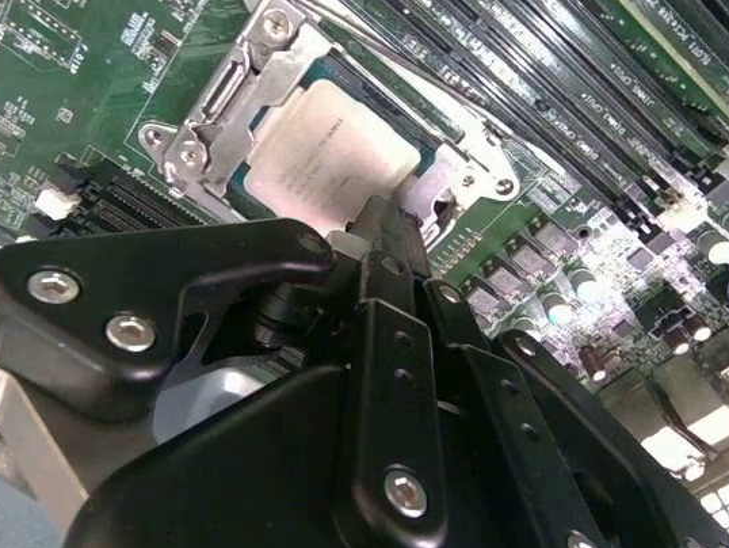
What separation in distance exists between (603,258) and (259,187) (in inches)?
4.58

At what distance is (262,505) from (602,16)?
0.457 ft

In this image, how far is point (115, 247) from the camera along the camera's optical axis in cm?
8.1

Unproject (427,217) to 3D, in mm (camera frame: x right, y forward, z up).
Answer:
(19, 160, 17)

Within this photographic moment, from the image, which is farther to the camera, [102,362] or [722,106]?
[722,106]

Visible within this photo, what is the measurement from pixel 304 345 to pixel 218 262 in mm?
31

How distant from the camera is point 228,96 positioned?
151 mm

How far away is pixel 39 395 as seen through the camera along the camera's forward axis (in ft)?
0.217

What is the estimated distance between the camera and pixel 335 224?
169 millimetres

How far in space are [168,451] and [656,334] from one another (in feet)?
0.563

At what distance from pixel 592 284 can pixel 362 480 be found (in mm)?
139

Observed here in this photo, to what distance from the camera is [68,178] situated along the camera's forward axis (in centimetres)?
15.2

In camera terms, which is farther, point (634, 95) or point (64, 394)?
point (634, 95)

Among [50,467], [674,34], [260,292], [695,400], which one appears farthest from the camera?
[695,400]

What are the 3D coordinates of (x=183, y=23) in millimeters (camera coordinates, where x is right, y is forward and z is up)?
(-51, 146, 70)

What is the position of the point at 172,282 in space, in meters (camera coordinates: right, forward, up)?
(-0.029, 0.081, -0.001)

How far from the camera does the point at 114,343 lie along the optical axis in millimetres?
66

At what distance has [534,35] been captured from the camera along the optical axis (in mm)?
144

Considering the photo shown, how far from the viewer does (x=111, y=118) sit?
6.33 inches

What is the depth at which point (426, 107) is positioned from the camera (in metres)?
0.155

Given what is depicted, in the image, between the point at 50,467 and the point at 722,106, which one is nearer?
the point at 50,467

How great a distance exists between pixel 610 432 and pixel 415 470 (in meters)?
0.054

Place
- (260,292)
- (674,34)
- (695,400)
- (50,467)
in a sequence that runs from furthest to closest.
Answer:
1. (695,400)
2. (674,34)
3. (260,292)
4. (50,467)
